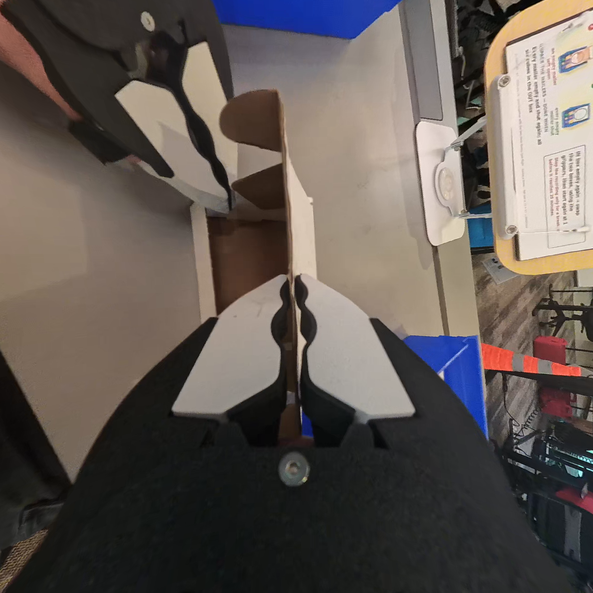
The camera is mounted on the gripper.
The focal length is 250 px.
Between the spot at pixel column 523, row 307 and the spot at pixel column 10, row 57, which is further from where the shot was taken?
spot at pixel column 523, row 307
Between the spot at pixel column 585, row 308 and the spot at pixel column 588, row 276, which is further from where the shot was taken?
spot at pixel column 588, row 276
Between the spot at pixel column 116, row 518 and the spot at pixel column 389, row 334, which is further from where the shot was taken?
spot at pixel column 389, row 334
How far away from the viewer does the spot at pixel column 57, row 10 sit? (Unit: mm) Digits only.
88
